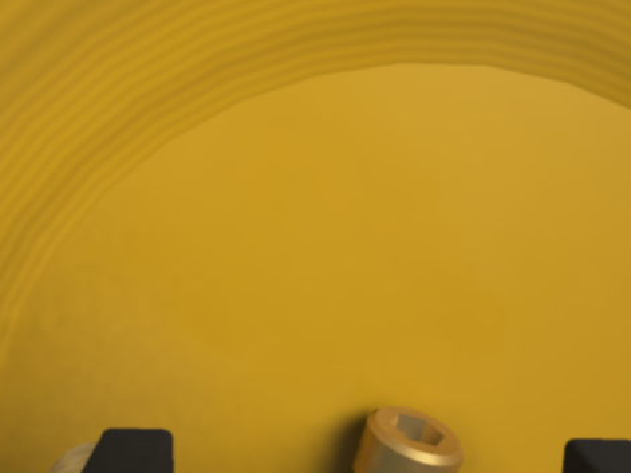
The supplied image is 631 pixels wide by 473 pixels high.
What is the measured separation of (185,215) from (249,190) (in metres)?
0.011

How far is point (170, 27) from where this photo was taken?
9.2cm

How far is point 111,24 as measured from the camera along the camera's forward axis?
0.298 ft

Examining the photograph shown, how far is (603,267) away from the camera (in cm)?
10.6

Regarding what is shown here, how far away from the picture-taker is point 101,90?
95 mm

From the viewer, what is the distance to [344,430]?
0.112 metres

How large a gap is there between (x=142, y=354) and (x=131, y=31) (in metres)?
0.052

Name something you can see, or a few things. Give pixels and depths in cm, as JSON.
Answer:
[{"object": "plate", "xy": [280, 188], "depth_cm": 10.2}]

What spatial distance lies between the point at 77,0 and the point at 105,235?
36 mm

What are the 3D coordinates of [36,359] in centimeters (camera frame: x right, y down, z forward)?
(-4.7, 2.1, 10.8)

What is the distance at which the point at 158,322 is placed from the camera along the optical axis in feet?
0.351

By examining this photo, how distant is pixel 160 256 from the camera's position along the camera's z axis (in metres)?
0.104

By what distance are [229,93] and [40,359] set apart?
0.180 ft

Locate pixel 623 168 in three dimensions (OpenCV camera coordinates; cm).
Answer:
(4.8, -1.1, 10.2)

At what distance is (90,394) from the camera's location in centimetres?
11.0
